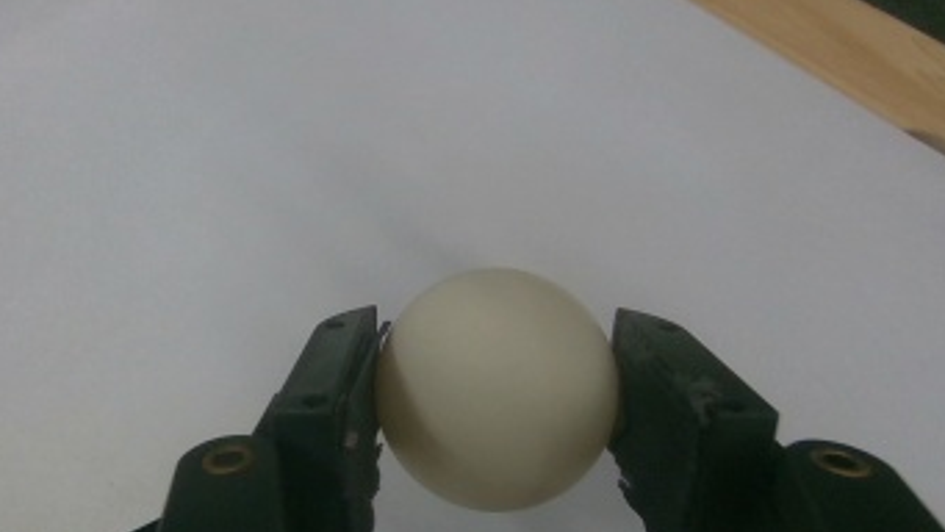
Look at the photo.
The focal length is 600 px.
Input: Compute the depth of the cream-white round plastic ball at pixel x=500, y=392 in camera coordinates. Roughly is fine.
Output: 9 cm
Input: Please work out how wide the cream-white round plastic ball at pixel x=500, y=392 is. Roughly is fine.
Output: 4 cm
